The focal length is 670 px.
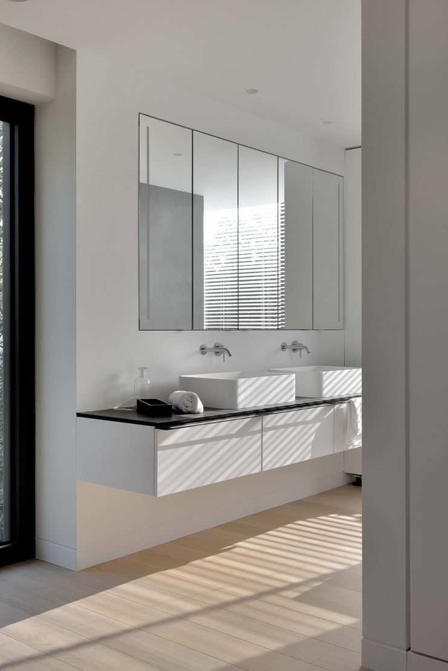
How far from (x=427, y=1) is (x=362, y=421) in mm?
1505

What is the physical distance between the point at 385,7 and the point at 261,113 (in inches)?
83.1

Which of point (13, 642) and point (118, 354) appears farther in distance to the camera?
point (118, 354)

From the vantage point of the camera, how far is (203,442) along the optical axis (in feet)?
11.2

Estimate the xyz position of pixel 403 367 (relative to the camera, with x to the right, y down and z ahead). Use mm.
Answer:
(644, 116, 2418)

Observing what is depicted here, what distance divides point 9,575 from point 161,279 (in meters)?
1.79

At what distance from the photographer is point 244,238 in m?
4.52

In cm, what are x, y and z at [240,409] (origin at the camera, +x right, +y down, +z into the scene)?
(9, 41, 376)

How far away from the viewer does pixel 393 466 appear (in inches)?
96.0

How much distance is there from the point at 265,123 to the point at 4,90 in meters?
1.86

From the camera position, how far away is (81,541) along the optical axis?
138 inches

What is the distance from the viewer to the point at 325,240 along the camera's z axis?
5.32 m

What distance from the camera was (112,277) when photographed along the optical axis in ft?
12.1

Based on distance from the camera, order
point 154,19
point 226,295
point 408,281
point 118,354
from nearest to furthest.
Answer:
point 408,281 < point 154,19 < point 118,354 < point 226,295

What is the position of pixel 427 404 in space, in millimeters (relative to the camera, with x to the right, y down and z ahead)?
(718, 242, 2375)

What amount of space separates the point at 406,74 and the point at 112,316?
1.97 m

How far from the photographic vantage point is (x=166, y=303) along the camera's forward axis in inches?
157

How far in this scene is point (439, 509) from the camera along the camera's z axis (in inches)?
92.0

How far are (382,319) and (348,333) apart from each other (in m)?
3.04

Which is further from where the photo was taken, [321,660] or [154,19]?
[154,19]

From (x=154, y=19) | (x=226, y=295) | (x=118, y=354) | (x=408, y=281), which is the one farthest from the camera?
(x=226, y=295)

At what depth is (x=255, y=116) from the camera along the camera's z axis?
4572mm

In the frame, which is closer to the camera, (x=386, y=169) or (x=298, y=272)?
(x=386, y=169)
